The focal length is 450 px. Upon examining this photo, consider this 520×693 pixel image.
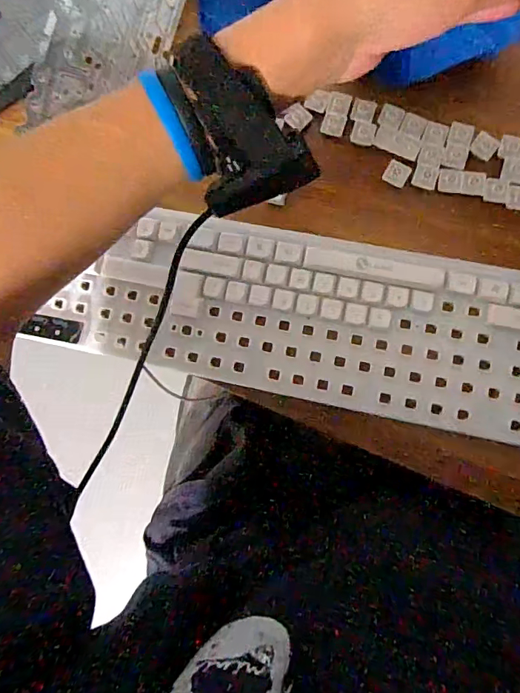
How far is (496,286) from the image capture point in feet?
1.094

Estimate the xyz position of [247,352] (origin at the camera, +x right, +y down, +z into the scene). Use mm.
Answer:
(-10, 4, 360)

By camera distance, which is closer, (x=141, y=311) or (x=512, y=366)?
(x=512, y=366)

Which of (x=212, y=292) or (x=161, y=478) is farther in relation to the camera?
(x=161, y=478)

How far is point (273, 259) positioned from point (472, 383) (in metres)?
0.178

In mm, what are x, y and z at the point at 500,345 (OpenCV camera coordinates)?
(179, -2, 335)

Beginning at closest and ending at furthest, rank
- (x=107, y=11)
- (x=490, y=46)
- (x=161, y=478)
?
1. (x=490, y=46)
2. (x=107, y=11)
3. (x=161, y=478)

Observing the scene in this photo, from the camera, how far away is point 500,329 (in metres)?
0.334

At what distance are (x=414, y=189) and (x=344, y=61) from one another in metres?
0.149

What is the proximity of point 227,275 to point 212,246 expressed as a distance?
2.6cm

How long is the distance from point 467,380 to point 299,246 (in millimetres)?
162

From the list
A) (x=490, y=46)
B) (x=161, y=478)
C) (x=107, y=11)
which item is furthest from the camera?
(x=161, y=478)

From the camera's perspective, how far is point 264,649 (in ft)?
0.867

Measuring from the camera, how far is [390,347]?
0.345 meters

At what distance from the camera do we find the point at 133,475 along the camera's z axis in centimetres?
51.8

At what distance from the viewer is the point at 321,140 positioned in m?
0.358

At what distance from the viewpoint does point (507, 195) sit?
0.337m

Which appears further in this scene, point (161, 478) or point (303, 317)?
point (161, 478)

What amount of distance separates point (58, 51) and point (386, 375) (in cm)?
38.6

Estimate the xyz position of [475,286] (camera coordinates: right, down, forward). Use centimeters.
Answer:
(16.3, -4.6, 33.6)

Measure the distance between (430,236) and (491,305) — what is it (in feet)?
0.235

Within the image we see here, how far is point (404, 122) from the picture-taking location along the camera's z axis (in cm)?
34.4

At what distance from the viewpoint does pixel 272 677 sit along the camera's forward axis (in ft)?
0.825
